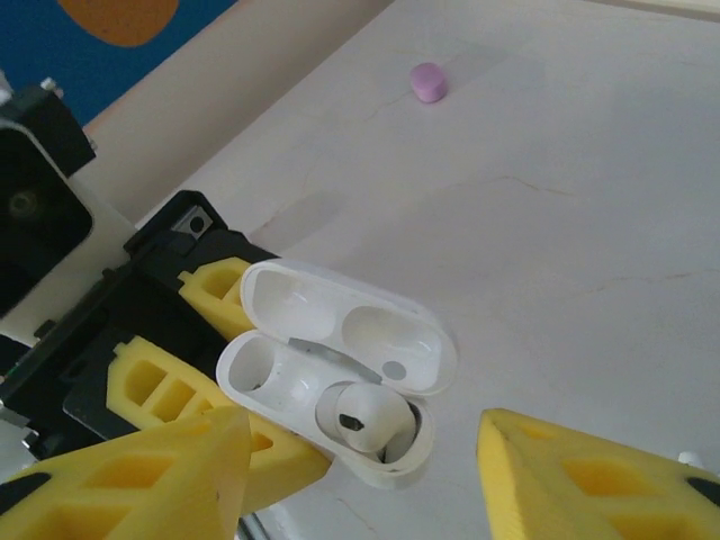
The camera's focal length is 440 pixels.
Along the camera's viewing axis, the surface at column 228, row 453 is 0.08 m out.
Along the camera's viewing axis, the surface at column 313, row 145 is 0.62 m out.
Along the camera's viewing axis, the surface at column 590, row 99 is 0.49 m out.
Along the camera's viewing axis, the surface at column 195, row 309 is 0.14 m out.
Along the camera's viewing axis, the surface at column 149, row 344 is 0.12 m out.
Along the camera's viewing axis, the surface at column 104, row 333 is 0.13 m out.
